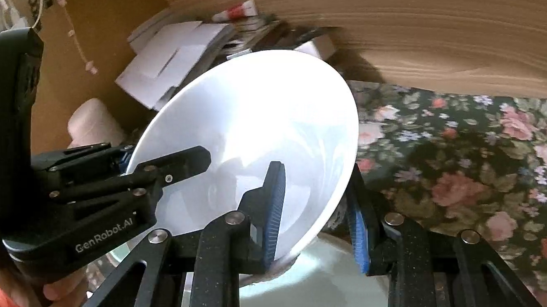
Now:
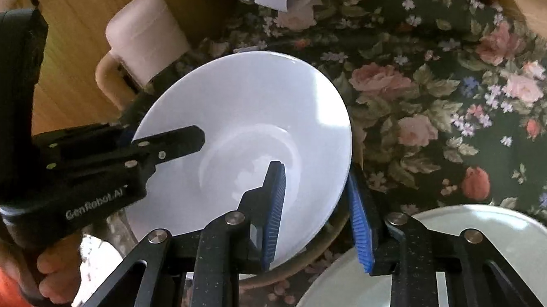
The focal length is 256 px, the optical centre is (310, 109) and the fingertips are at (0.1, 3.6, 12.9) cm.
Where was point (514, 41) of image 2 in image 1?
[356, 95]
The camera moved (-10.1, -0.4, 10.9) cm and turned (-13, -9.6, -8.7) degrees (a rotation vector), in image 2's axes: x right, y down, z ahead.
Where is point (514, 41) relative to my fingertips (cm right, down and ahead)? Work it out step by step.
Same point in image 1: (356, 95)
Lens distortion: too large to triangulate
Depth by eye ≈ 21.0 cm
Right of the camera ≈ 22.7 cm
Down from the camera ≈ -7.6 cm
From the fingertips = (right, down, depth) - fingertips = (22.7, -7.6, 21.0) - (0.1, 3.6, 12.9) = (22.6, -11.2, 8.1) cm
Would closing now pinch that exact spot? no
